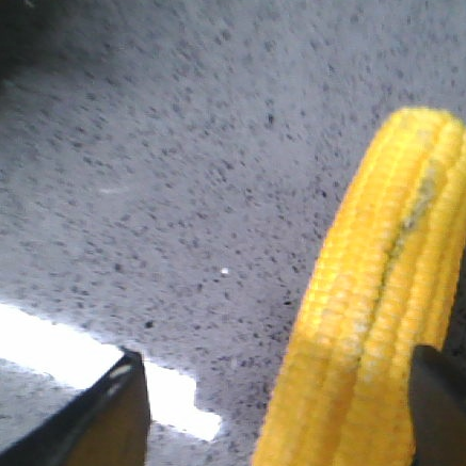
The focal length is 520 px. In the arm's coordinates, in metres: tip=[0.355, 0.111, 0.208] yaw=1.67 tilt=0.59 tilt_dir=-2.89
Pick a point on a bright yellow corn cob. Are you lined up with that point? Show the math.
Bright yellow corn cob: pixel (334, 451)
Where the gripper would land: (293, 378)
Offset right in the image ≈ 0.011 m
Offset up in the image ≈ -0.021 m
Image right, in the arm's axes = (cos(yaw), sin(yaw)) = (cos(1.67), sin(1.67)) = (-0.099, 0.995)
Image up, in the arm's axes = (-sin(yaw), cos(yaw)) = (-0.995, -0.099)
Move = offset right × image right + offset up × image up = 0.011 × (-0.099, 0.995) + (-0.021) × (-0.995, -0.099) = (0.020, 0.013) m
Goal = tip + move = (0.355, 0.111) + (0.020, 0.013) = (0.375, 0.124) m
Length of the move = √(0.020² + 0.013²) = 0.024 m
Lined up (within 0.02 m)? 0.024 ≥ 0.02, so no
